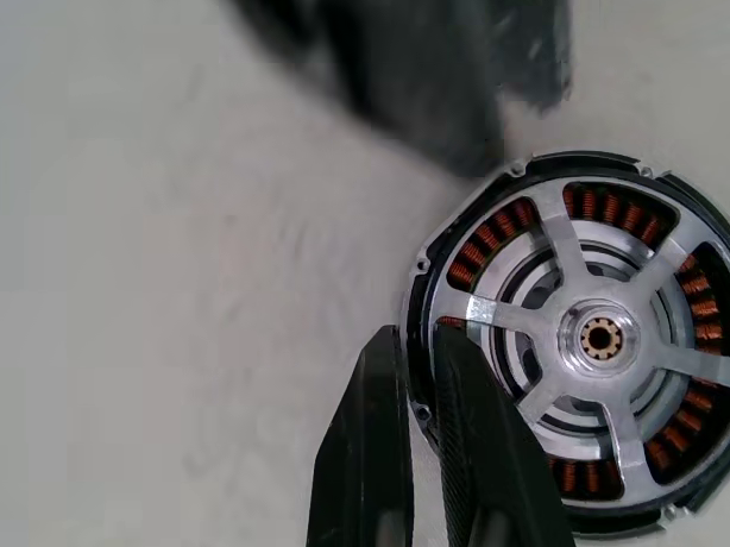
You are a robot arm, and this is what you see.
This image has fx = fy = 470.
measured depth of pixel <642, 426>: 10.3 cm
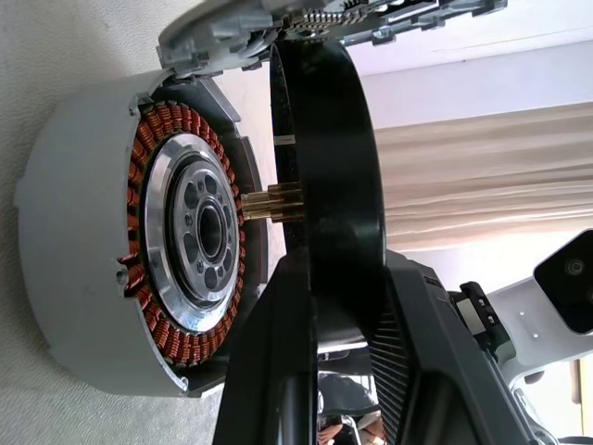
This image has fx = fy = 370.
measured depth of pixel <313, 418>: 6.1 cm
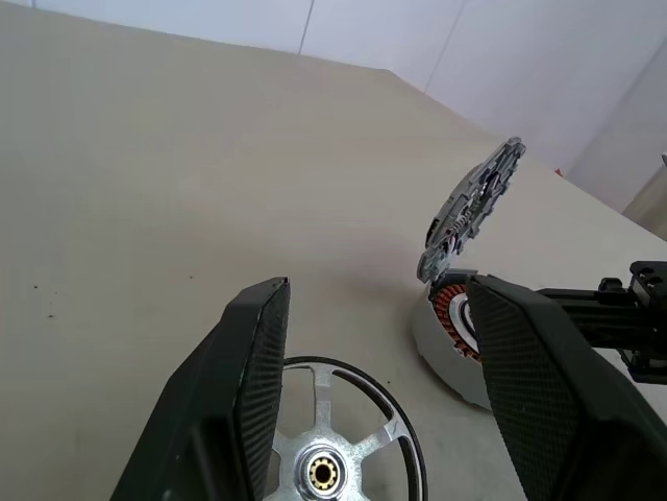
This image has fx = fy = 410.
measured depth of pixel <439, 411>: 21.3 cm
